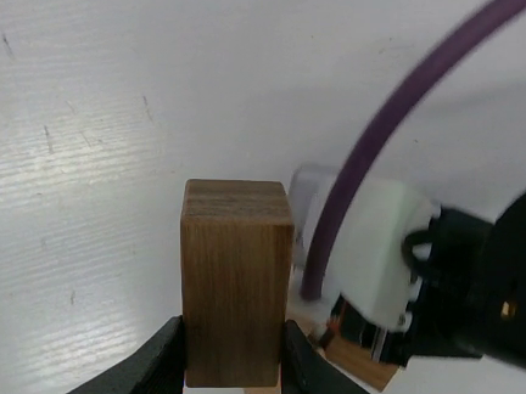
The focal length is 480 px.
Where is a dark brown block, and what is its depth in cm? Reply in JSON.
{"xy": [235, 279], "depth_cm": 13.1}
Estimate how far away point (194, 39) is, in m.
0.30
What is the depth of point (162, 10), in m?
0.29
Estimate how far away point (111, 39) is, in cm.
29.1
